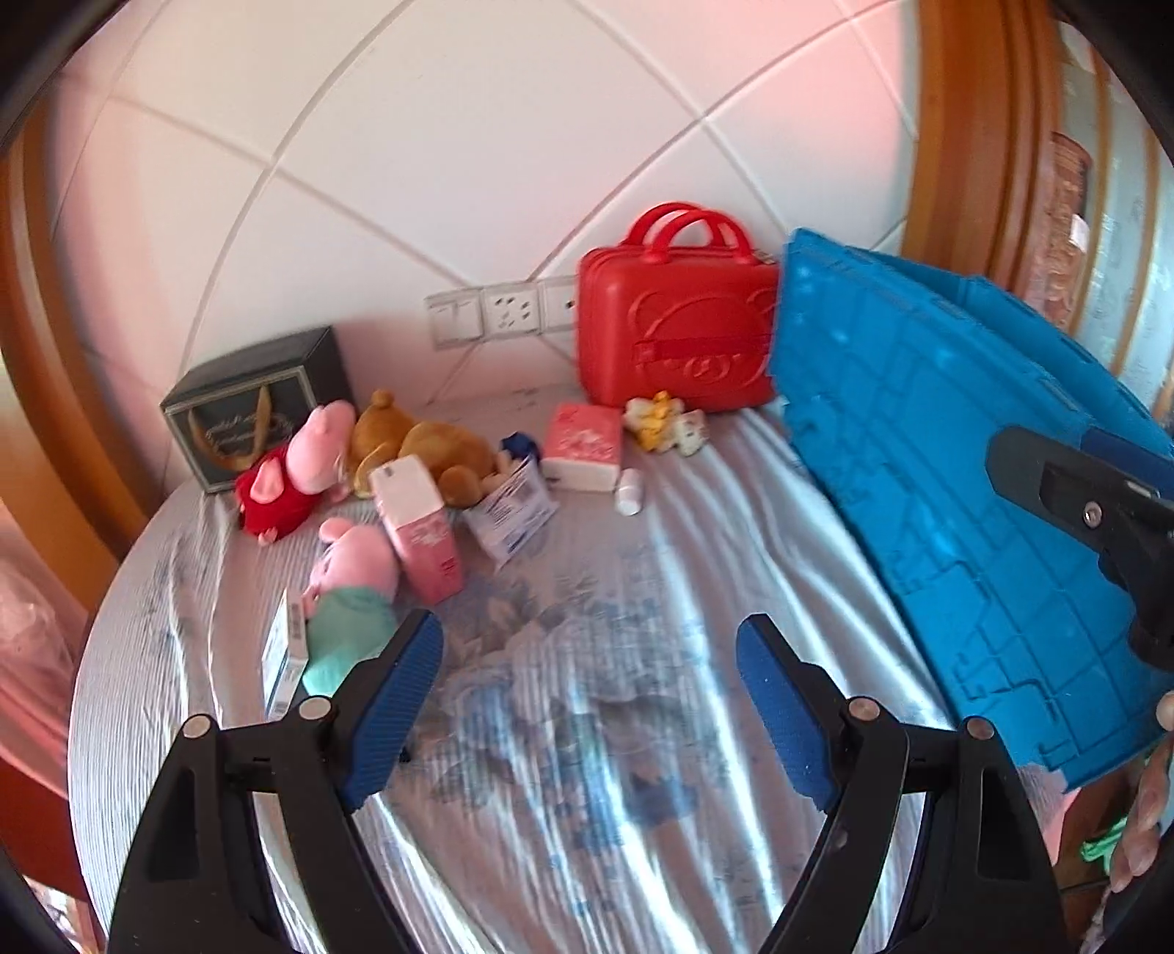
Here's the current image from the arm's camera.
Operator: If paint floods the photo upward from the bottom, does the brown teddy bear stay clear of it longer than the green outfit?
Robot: yes
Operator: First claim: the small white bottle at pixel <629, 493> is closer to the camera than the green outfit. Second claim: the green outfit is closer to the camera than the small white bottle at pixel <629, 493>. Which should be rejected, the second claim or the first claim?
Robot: the first claim
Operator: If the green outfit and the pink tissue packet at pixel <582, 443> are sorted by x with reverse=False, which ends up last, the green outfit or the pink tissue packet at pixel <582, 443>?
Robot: the pink tissue packet
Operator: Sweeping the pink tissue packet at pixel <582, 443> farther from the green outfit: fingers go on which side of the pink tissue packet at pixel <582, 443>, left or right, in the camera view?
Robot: left
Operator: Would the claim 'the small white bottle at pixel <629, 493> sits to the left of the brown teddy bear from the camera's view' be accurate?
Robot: no
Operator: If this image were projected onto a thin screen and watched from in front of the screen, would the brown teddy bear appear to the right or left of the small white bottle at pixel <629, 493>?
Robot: left
